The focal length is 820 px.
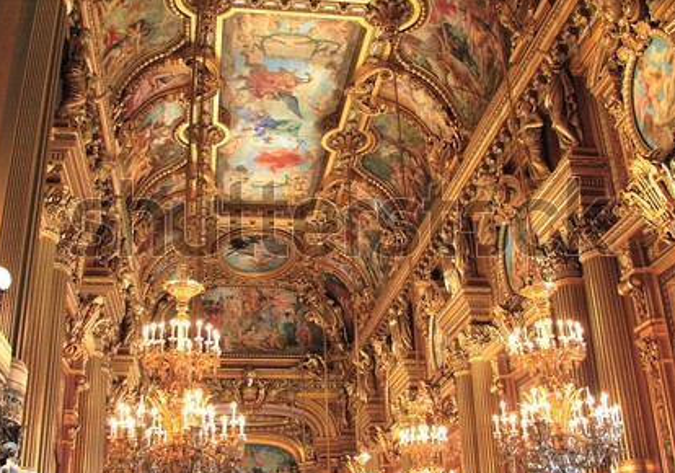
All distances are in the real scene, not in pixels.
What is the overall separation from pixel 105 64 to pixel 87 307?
3.62 metres

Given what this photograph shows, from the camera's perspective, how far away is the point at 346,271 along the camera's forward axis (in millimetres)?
22095

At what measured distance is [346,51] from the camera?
14056 millimetres

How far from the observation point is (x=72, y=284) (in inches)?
443

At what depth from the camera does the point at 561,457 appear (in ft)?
24.3

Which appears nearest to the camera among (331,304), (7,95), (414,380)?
(7,95)

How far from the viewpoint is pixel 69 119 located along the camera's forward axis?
8.88 meters

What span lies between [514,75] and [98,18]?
5.73m

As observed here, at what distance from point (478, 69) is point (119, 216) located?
252 inches

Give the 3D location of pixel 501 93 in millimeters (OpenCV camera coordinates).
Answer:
(2393, -2082, 12010)

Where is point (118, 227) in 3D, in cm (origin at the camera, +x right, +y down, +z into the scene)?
(-364, -15, 1369)

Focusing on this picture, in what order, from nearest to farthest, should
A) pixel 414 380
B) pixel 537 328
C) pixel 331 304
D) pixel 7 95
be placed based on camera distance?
pixel 7 95 < pixel 537 328 < pixel 414 380 < pixel 331 304

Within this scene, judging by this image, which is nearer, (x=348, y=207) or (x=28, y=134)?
(x=28, y=134)

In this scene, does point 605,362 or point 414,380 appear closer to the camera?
point 605,362

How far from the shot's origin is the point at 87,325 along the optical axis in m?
12.4

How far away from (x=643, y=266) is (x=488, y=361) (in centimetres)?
479

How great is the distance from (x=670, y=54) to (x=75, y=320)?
28.0ft

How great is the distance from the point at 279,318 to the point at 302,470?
4797mm

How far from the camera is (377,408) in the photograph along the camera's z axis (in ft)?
67.8

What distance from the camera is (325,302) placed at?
23693mm

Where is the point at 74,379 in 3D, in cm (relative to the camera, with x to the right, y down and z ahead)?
(-391, 212, 1224)

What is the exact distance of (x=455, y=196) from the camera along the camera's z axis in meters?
14.3

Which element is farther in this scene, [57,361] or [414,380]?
[414,380]
